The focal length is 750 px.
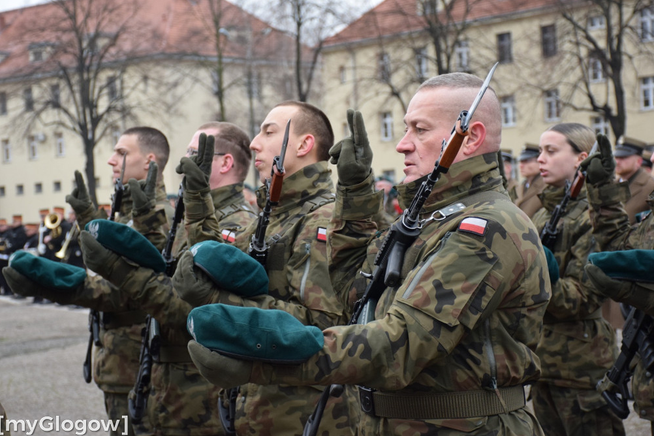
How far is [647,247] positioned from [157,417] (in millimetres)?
3082

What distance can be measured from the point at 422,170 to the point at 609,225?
240cm

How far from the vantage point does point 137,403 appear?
183 inches

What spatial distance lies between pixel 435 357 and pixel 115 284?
8.04 ft

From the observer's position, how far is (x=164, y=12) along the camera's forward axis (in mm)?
46902

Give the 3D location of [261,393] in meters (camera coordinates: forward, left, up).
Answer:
(3.70, 0.32, -0.86)

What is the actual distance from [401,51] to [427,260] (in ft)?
88.4

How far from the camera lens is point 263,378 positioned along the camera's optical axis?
215 cm

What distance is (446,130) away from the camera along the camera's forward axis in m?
2.78

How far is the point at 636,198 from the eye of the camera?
25.6ft

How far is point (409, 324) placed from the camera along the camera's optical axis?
2.30 meters

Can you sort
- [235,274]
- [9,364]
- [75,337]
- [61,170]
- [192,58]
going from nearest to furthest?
1. [235,274]
2. [9,364]
3. [75,337]
4. [192,58]
5. [61,170]

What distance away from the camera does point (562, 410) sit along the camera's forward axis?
507 cm

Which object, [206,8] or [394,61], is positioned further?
[206,8]

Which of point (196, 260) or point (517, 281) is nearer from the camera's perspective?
point (517, 281)

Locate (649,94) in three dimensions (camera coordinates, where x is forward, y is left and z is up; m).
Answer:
(32.04, -13.68, 5.22)

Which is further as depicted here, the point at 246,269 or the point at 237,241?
the point at 237,241

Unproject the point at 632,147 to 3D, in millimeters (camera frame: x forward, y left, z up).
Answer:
(7756, -3131, 720)

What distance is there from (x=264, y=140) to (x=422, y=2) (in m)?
18.9

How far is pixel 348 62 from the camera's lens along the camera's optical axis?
3930 cm

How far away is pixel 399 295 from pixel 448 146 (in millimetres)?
532

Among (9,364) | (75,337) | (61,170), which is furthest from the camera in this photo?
(61,170)

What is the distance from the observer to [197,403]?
4488 millimetres
